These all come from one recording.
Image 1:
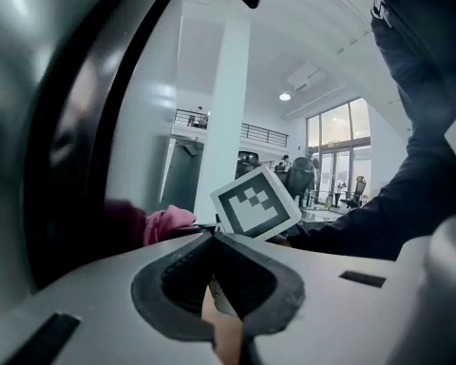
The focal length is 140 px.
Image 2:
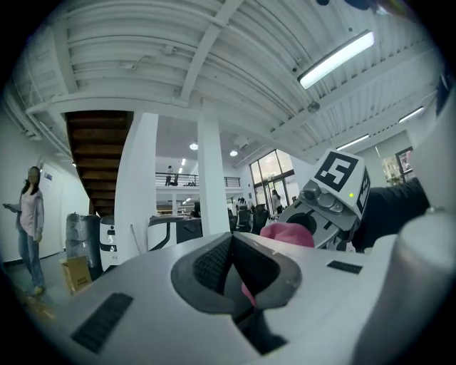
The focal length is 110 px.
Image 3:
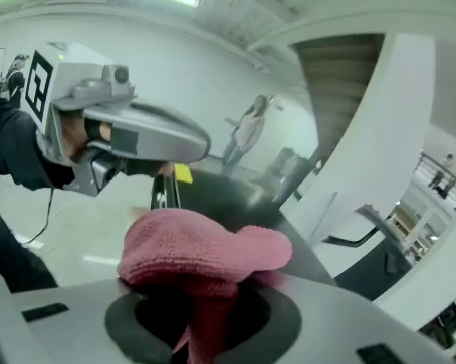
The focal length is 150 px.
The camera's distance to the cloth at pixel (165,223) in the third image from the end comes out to 16.6 centimeters.
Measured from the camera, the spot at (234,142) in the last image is 378.9 centimeters away.
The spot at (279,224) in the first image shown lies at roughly 12.3 centimeters from the camera.
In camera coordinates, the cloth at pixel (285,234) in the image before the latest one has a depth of 12.7 centimeters.
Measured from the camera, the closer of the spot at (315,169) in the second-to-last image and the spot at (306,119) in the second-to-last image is the spot at (315,169) in the second-to-last image.
